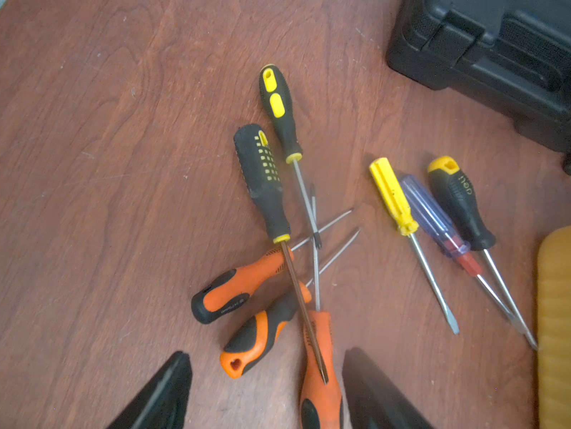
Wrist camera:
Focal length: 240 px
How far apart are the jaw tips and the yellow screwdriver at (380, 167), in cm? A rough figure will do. 18 centimetres
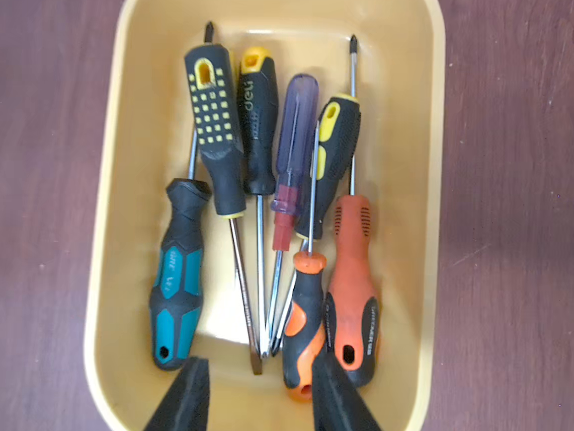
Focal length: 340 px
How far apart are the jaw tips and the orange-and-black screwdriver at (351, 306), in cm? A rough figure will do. 11 centimetres
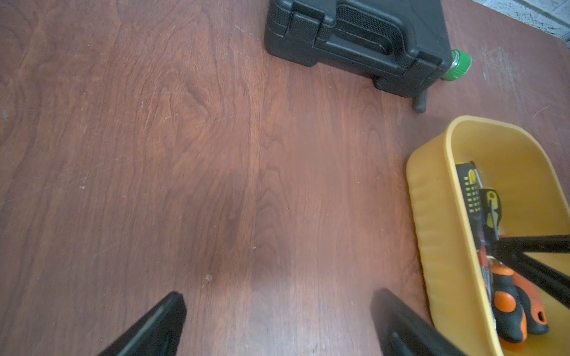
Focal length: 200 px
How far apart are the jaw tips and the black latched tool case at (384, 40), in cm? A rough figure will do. 30 centimetres
